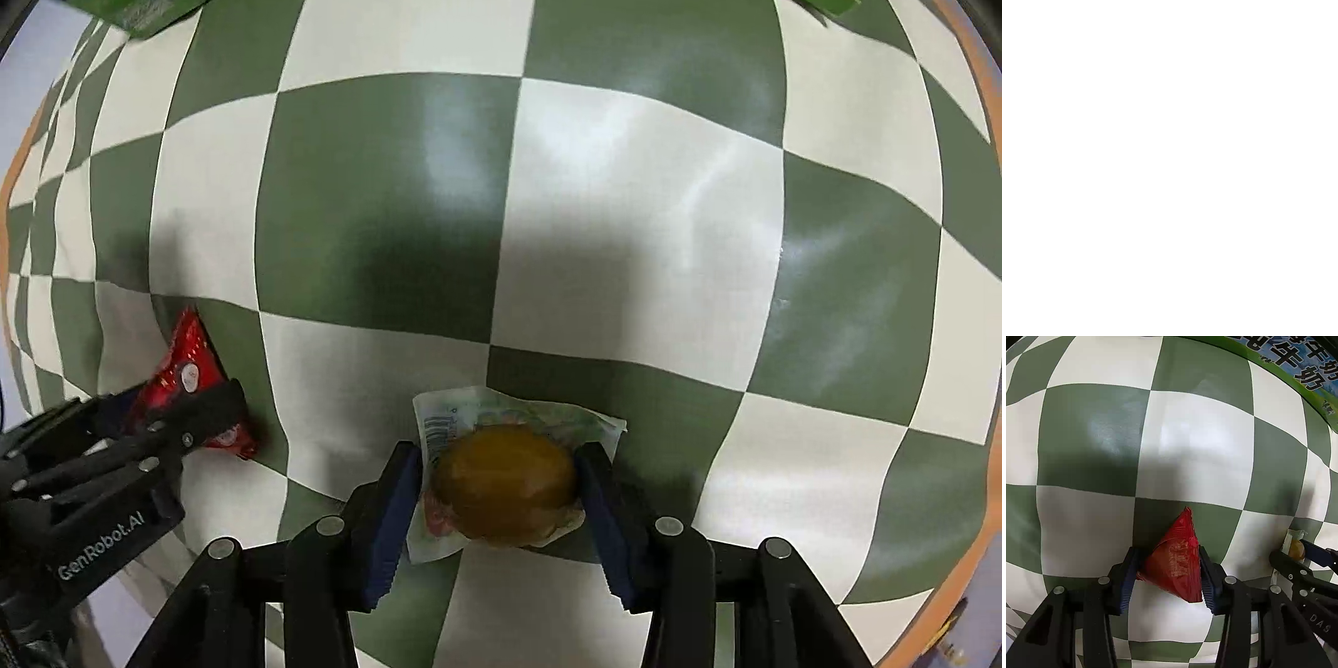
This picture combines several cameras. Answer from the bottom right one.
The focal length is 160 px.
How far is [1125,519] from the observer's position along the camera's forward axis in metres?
0.10

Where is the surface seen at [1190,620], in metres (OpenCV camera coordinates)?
(0.020, 0.116, 0.122)

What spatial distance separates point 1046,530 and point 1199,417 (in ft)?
0.45

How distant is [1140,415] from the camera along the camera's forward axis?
0.285 feet

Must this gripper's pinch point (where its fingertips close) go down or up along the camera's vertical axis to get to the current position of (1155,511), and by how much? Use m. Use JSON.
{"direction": "up", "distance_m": 0.034}

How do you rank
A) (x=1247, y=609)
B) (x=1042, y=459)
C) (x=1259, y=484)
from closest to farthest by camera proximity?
(x=1247, y=609) → (x=1042, y=459) → (x=1259, y=484)

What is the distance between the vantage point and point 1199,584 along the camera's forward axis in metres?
0.08

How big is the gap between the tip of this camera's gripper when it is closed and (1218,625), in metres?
0.11

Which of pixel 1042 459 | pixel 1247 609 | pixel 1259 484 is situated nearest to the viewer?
pixel 1247 609

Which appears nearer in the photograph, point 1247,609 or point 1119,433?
point 1247,609

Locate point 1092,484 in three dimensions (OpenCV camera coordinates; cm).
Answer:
(-5.1, -1.1, 9.1)

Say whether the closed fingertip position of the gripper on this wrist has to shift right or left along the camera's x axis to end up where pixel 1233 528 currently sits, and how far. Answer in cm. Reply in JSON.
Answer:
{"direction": "right", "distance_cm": 5.3}

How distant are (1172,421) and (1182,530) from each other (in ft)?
0.22

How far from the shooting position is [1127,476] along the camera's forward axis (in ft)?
0.31

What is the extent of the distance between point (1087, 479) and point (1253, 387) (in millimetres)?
145

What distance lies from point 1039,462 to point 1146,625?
168 mm

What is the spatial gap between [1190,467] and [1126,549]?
72mm

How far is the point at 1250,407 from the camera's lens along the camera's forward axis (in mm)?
94

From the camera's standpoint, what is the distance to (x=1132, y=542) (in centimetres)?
10.6

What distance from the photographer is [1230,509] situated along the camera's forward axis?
0.355ft

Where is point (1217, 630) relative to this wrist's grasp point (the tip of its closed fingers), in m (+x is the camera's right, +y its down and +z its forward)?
(0.060, 0.106, 0.001)

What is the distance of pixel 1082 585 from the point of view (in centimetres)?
10.1

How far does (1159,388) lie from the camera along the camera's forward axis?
84 mm

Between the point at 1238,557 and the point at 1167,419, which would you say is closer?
the point at 1167,419

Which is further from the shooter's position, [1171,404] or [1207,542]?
[1207,542]

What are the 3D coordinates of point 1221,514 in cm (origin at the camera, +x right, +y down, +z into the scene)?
(3.5, 0.8, 10.8)

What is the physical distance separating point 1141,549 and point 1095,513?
0.134 ft
